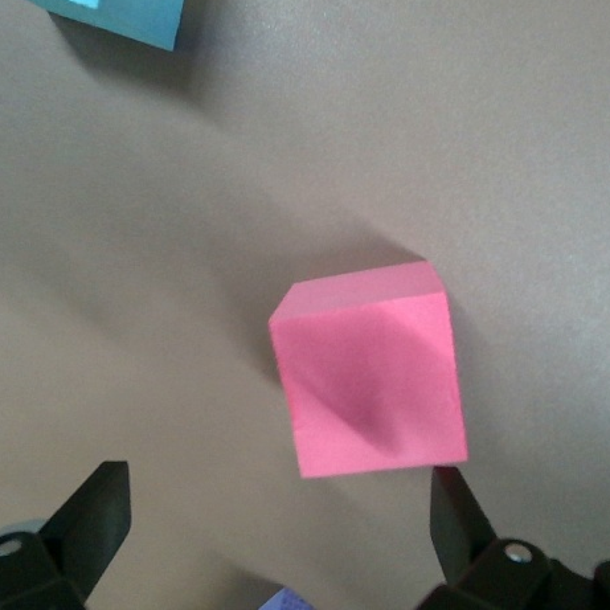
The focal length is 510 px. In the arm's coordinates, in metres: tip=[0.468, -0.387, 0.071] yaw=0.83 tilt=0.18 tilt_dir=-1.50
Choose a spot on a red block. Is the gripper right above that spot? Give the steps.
Red block: pixel (369, 368)
Where the gripper would land: (291, 460)
Offset right in the image ≈ 0.028 m
Offset up in the image ≈ 0.036 m
Image right, in the arm's axes = (cos(yaw), sin(yaw)) = (cos(0.83), sin(0.83)) = (0.675, 0.738)
Image up, in the arm's axes = (-sin(yaw), cos(yaw)) = (-0.738, 0.675)
Move = offset right × image right + offset up × image up = 0.028 × (0.675, 0.738) + 0.036 × (-0.738, 0.675) = (-0.008, 0.045) m
Goal = tip + move = (0.468, -0.387) + (-0.008, 0.045) = (0.460, -0.342) m
Distance to move = √((-0.008)² + 0.045²) = 0.046 m
Lined up (within 0.02 m)? 0.046 ≥ 0.02, so no
